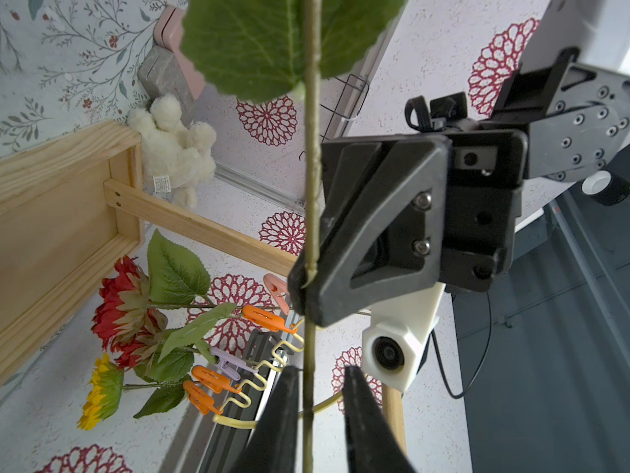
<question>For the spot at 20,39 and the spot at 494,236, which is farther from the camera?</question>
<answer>the spot at 20,39</answer>
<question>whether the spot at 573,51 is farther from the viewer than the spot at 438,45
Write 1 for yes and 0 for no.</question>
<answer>0</answer>
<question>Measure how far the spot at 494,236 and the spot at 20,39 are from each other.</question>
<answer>approximately 46.0cm</answer>
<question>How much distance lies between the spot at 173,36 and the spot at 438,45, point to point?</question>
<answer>approximately 49.0cm</answer>
